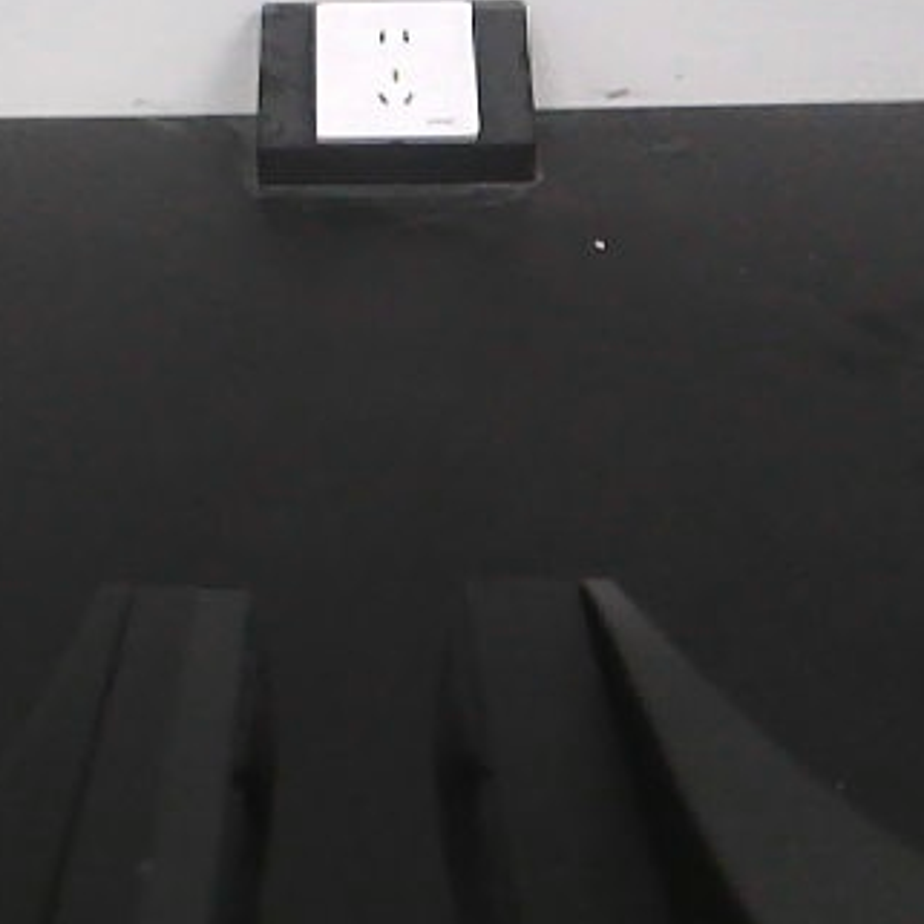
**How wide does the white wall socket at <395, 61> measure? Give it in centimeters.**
8.2 cm

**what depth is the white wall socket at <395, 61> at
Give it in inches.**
29.7 in

